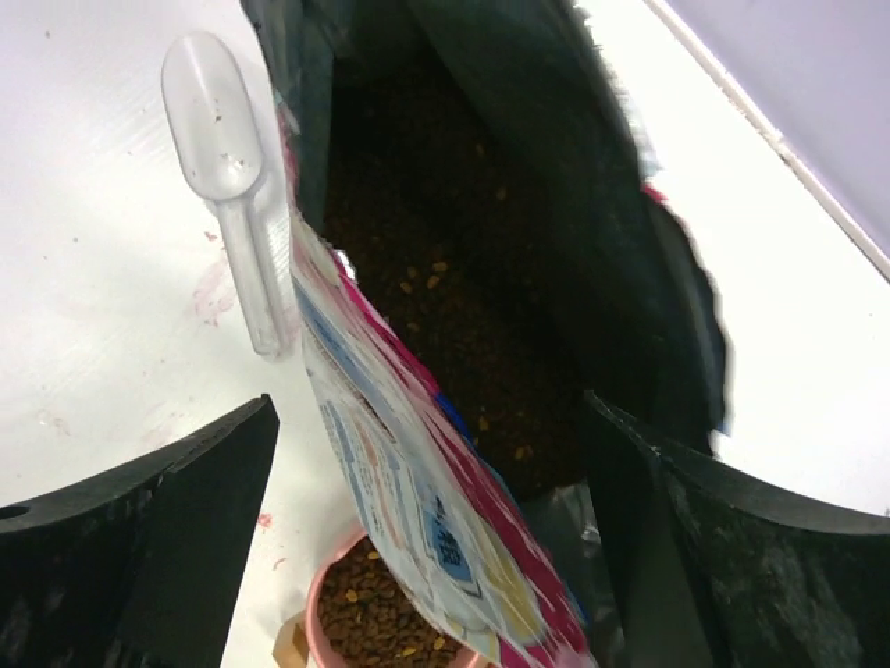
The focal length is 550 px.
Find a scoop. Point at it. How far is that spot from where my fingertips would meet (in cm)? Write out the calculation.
Where the fingertips would meet: at (426, 409), depth ≈ 14.9 cm
Scoop: at (209, 107), depth ≈ 42.0 cm
Forward = object depth - fingertip depth = 42.0 - 14.9 = 27.1 cm
Right of the fingertips ≈ -18.0 cm
Down from the fingertips ≈ -19.7 cm
Total distance = √(forward² + right² + down²) = √(27.1² + (-18.0)² + (-19.7)²) = 38.0 cm
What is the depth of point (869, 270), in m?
0.515
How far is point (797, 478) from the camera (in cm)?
48.8
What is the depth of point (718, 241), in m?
0.489
